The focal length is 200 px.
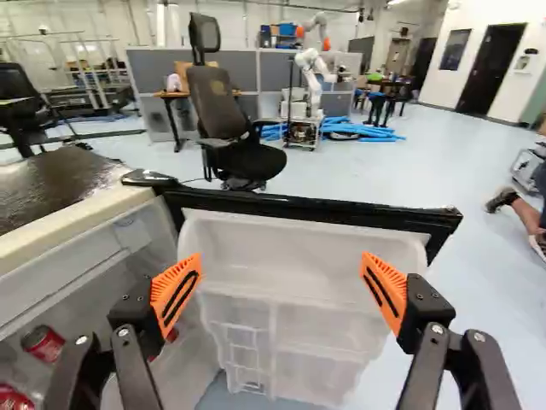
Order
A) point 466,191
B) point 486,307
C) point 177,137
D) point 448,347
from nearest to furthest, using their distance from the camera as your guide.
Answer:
point 448,347, point 486,307, point 466,191, point 177,137

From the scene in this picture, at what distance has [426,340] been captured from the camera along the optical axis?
0.328ft

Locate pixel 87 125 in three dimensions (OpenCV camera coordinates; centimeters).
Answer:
(-378.0, -172.2, 387.8)

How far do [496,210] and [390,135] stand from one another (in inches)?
81.78

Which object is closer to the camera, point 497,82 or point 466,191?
point 466,191

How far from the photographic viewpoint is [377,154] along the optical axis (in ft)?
9.537

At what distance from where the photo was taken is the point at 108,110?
4163 mm

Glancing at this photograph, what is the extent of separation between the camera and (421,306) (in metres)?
0.110

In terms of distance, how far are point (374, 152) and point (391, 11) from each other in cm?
632.0

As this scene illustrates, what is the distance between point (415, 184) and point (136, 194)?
251.9 centimetres

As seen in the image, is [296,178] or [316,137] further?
[316,137]

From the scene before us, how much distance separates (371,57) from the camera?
21.120ft

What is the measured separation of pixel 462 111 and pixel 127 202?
8.025 metres

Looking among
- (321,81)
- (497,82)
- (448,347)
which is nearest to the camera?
(448,347)

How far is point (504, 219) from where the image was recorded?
166.3cm

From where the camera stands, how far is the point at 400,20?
6.061m

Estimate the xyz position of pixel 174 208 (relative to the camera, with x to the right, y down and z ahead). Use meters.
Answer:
(-0.186, -0.008, 0.354)

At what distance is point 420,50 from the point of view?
629.2 cm

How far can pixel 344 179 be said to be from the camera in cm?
222.6

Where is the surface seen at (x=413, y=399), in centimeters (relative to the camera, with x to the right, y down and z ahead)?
(5.1, 7.2, 7.7)

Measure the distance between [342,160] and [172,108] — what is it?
2.486 metres

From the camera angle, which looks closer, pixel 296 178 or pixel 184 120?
pixel 296 178

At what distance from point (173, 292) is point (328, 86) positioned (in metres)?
4.014
